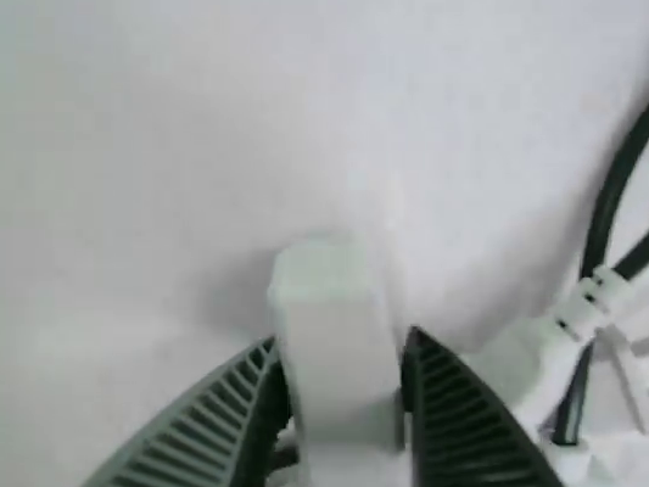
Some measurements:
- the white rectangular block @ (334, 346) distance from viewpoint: 4.2 inches
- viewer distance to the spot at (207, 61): 4.0 inches
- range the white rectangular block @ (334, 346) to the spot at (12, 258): 2.6 inches
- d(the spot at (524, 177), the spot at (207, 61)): 2.6 inches
